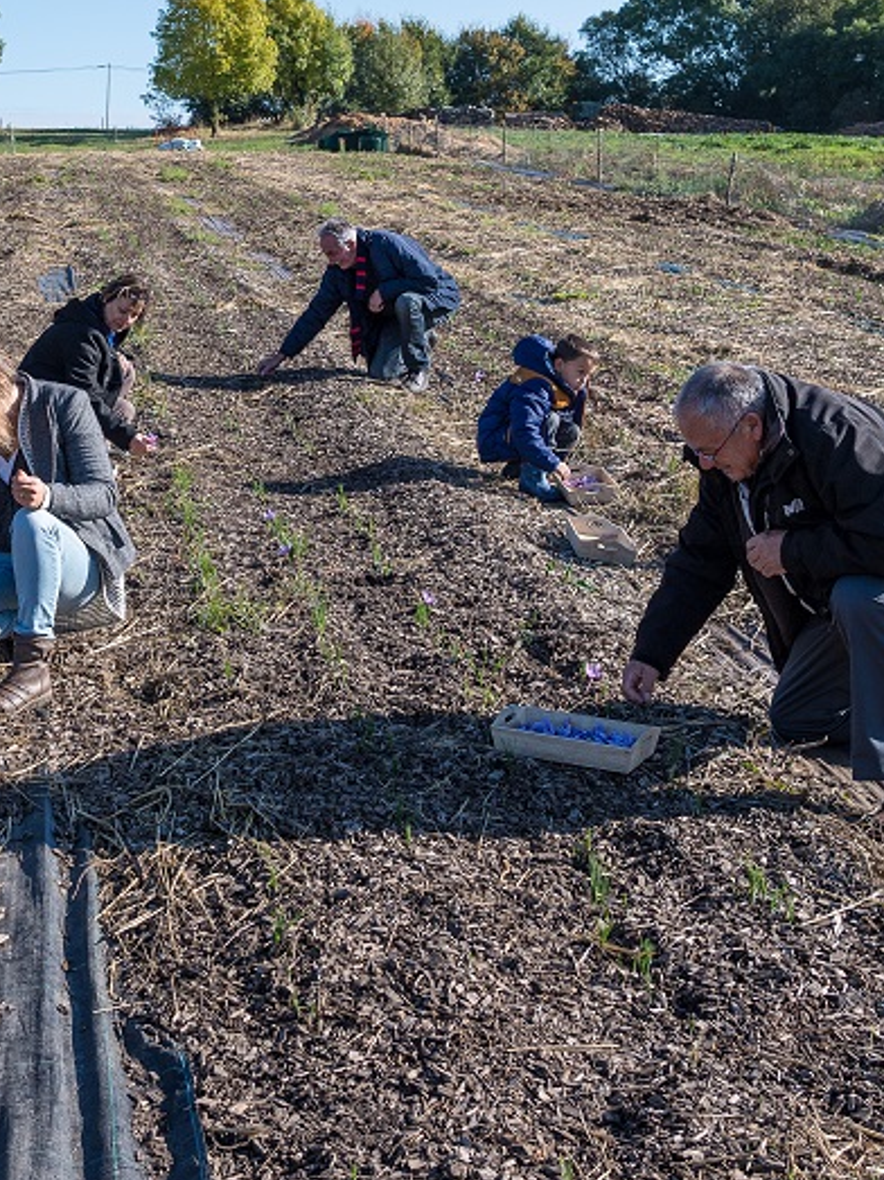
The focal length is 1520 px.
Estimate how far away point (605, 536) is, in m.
7.594
